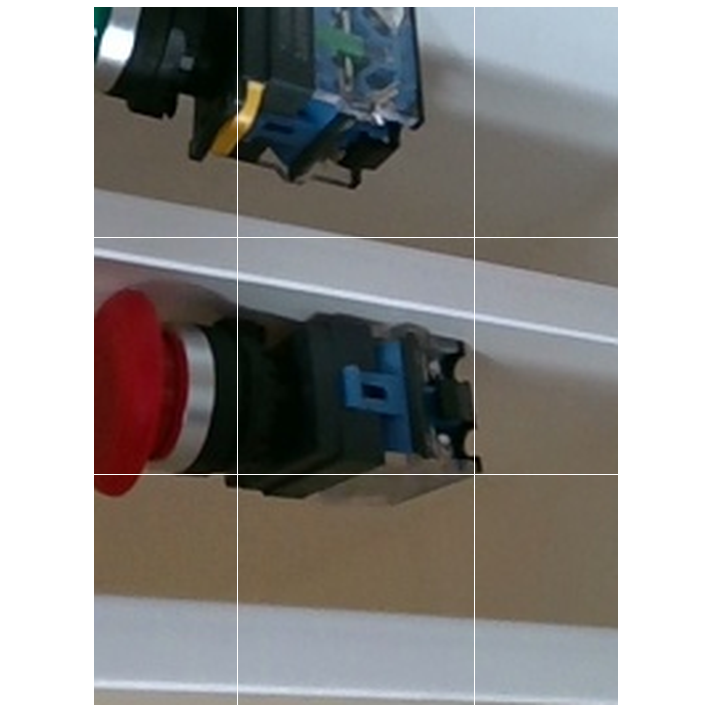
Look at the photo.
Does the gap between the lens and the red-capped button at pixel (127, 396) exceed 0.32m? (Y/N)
N
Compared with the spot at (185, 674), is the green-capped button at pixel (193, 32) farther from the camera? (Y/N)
Y
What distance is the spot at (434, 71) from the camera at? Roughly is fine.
Approximately 0.23m.
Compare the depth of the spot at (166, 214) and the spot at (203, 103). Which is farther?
The spot at (203, 103) is farther.
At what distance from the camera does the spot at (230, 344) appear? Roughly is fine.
Maybe 0.19m.
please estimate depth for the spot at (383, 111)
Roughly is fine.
It's roughly 0.20m from the lens.
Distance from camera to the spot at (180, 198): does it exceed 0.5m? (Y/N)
N
